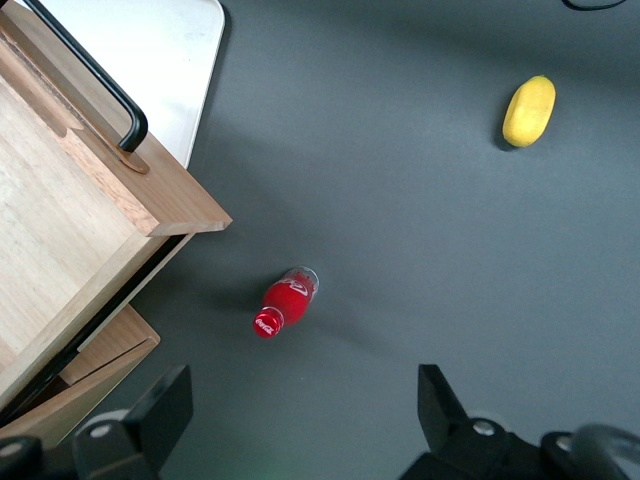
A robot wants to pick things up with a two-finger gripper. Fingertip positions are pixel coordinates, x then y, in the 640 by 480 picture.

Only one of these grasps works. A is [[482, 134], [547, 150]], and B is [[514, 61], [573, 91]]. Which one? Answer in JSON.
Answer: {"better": "A", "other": "slips"}

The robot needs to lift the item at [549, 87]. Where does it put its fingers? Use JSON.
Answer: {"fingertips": [[516, 82], [538, 142]]}

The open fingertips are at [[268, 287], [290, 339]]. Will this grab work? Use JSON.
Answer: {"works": true}

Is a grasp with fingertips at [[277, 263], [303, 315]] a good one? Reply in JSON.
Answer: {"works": false, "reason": "misses"}

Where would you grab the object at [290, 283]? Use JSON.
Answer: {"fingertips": [[252, 302], [286, 336]]}

